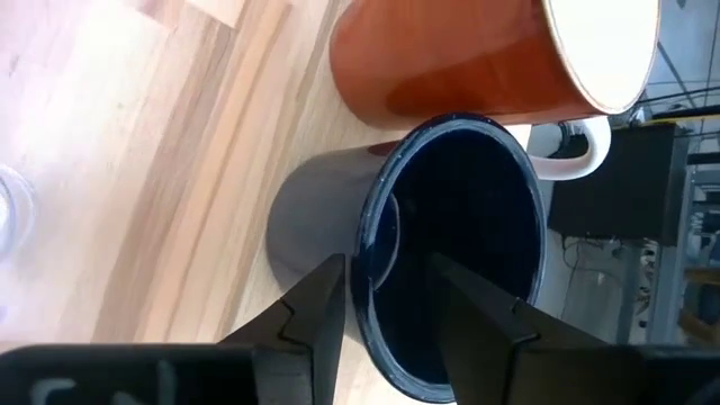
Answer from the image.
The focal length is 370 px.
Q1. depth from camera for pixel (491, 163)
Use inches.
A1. It's about 5.5 in away.

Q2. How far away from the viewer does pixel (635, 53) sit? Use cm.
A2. 13.4 cm, roughly.

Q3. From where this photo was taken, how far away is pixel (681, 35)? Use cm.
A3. Pixel (681, 35) sits about 277.5 cm away.

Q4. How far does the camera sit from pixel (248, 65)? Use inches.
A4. I'd say 12.5 in.

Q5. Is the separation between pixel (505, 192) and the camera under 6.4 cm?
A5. no

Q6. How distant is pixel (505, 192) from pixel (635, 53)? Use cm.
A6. approx 6.9 cm

